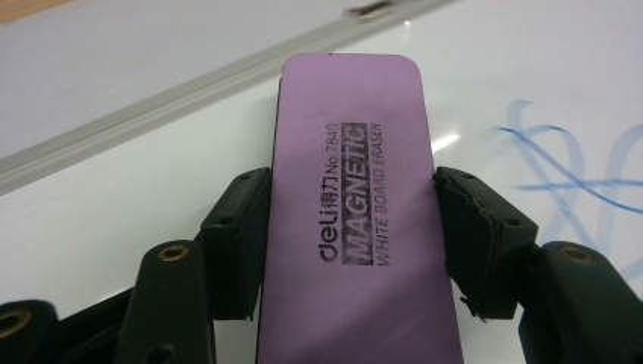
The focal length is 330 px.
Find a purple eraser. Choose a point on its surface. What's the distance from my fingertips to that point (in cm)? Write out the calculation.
Where the fingertips would meet: pixel (351, 201), depth ≈ 11.2 cm
Purple eraser: pixel (358, 299), depth ≈ 7.7 cm
Forward = object depth − fingertip depth = 7.7 − 11.2 = -3.5 cm
Right of the fingertips ≈ -0.2 cm
Down from the fingertips ≈ 2.1 cm
Straight-line distance = √(forward² + right² + down²) = √((-3.5)² + (-0.2)² + 2.1²) = 4.1 cm
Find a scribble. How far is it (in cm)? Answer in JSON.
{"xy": [604, 188], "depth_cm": 12.6}
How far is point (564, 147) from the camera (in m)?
0.134
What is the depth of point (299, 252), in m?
0.081
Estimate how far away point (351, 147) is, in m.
0.093
